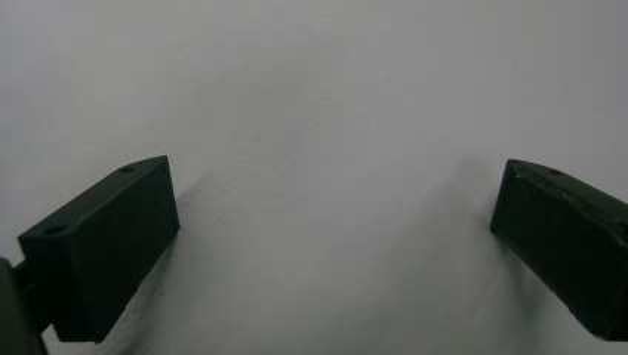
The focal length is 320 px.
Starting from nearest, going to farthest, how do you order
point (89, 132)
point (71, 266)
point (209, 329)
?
point (71, 266) → point (209, 329) → point (89, 132)

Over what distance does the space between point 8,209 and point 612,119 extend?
208 mm

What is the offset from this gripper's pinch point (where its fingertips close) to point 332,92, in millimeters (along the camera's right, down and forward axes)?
(-3, -34, 8)

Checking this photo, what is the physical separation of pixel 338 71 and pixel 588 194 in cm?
8.7

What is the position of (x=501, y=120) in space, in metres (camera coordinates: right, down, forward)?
(0.068, -0.021, 0.117)

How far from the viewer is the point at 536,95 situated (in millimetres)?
122

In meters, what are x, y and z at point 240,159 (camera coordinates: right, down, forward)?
(-0.025, -0.006, 0.107)

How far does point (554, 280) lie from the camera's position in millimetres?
68

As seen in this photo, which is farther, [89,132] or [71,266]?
[89,132]

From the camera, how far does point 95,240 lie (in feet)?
0.194

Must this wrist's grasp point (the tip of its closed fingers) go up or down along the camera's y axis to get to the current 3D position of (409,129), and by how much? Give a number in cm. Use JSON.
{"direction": "up", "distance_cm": 1.9}

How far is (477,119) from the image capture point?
117 mm

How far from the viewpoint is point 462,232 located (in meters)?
0.100

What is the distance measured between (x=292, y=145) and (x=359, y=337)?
62 millimetres

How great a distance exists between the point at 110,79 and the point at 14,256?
0.066m

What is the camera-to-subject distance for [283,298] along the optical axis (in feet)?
0.298

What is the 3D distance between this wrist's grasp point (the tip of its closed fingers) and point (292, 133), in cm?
2.4

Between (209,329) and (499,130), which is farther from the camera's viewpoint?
(499,130)

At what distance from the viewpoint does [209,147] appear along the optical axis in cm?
10.9

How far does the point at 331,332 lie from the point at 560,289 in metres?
0.055

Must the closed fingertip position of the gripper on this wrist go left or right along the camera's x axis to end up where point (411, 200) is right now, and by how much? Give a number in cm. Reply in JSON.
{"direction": "right", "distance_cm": 2.1}

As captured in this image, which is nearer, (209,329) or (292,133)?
(209,329)

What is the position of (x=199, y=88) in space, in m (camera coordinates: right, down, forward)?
(-0.042, -0.033, 0.118)

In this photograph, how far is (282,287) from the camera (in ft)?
0.302

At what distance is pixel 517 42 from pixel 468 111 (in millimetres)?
44

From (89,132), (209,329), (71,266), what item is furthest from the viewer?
(89,132)

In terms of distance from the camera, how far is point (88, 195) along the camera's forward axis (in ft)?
0.214
